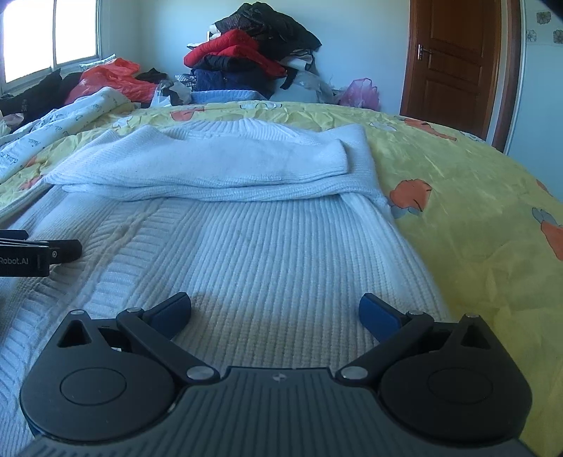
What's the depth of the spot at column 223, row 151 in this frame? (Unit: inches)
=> Roughly 11.2 inches.
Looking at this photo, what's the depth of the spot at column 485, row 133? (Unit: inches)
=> Close to 66.3 inches.
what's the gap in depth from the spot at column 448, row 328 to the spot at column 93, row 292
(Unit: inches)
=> My estimate is 2.5 inches.
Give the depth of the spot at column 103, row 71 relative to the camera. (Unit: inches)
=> About 27.1 inches.
